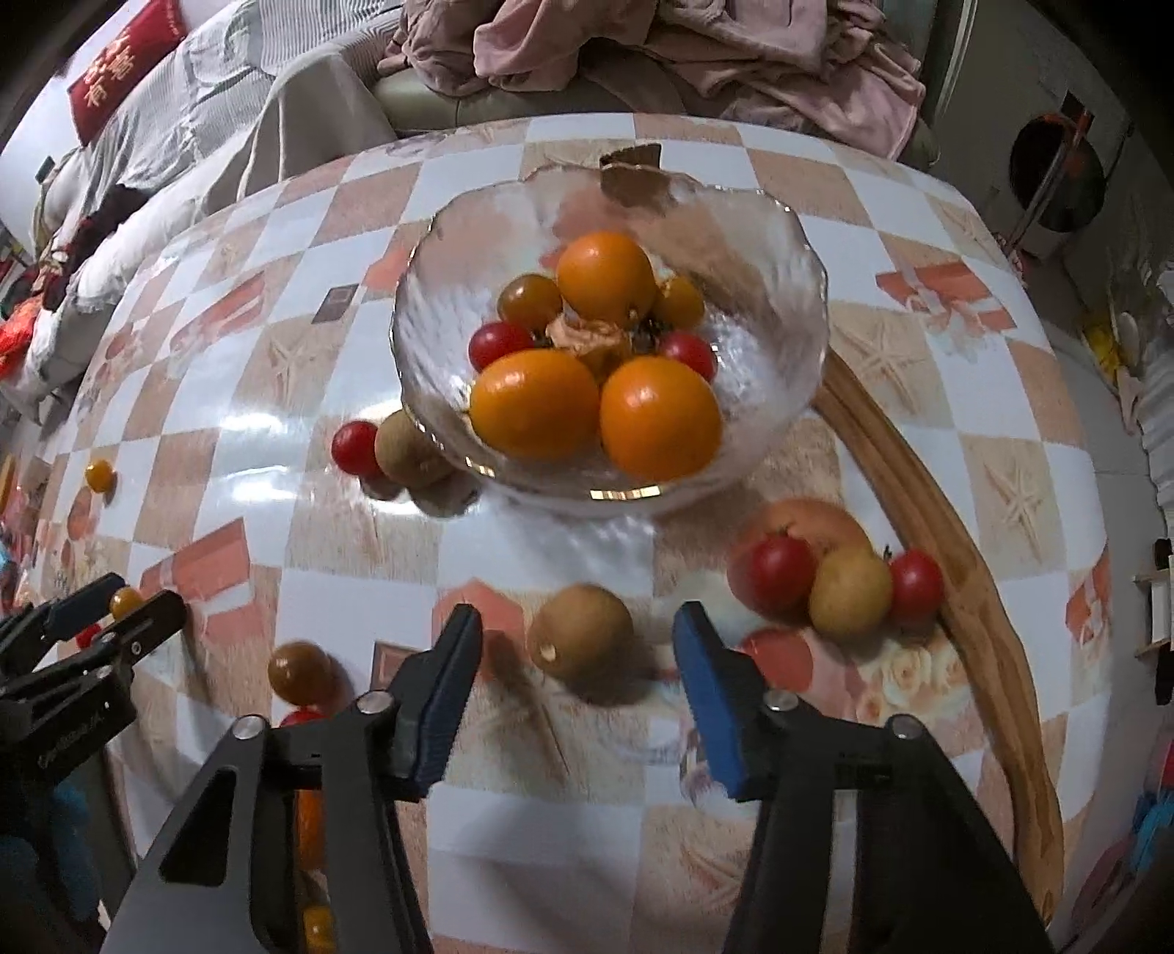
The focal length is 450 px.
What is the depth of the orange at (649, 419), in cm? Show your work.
Physical size ≈ 3.1 cm
Edge pixels: (600, 432), (716, 403)
Size in pixels = √((716 - 600)² + (432 - 403)²) = 120 px
Distance = focal length · physical size / size in pixels = 450 · 3.1 / 120 = 11.6 cm
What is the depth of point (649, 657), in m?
0.12
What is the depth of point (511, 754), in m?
0.12
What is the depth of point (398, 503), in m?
0.14
